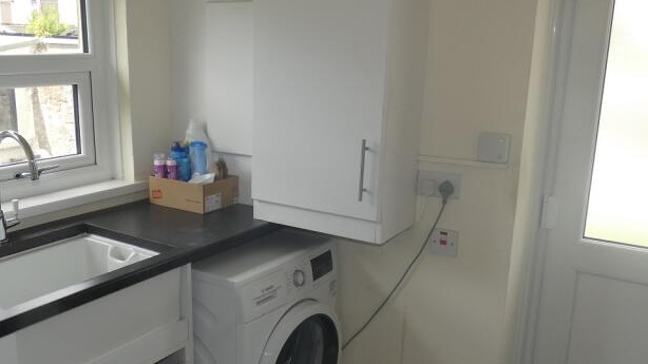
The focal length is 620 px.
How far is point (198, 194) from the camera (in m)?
2.470
